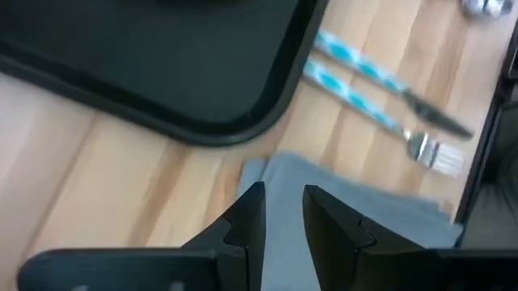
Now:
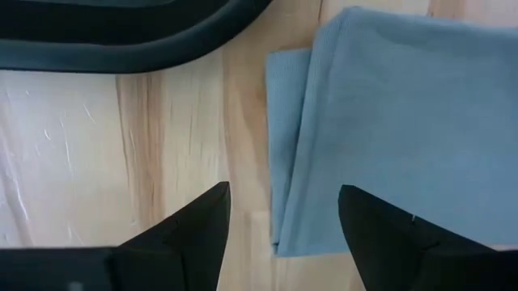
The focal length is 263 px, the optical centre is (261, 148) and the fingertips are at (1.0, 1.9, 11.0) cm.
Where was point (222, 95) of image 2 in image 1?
[217, 171]
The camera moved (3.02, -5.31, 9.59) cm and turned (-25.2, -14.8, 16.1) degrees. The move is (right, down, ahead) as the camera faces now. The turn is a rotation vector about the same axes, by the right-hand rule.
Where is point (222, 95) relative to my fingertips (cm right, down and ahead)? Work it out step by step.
In image 1: (217, 171)
Lens distortion: small
With the camera's turn undone = (217, 171) rotated by (25.2, 14.8, -16.1) degrees = (277, 55)
Shift in x = 277 - 222 = 55 px
Pixels from centre = 277 - 261 = 16 px
Depth = (focal length * move right - pixels from centre * move ahead) / shift = (263 * 3.02 - 16 * 9.59) / 55 = (794.26 - 153.44) / 55 = 640.82 / 55 = 11.7 cm
Right of the camera = (x - centre x) * depth / focal length = (222 - 261) * 11.7 / 263 = -1.7 cm
Down from the camera = (y - centre y) * depth / focal length = (95 - 148) * 11.7 / 263 = -2.4 cm
From the fingertips = (right, down, depth) - fingertips = (-1.7, -2.4, 11.7) - (1.0, 1.9, 11.0) = (-2.7, -4.3, 0.7) cm
Is that point where the fingertips would close? no
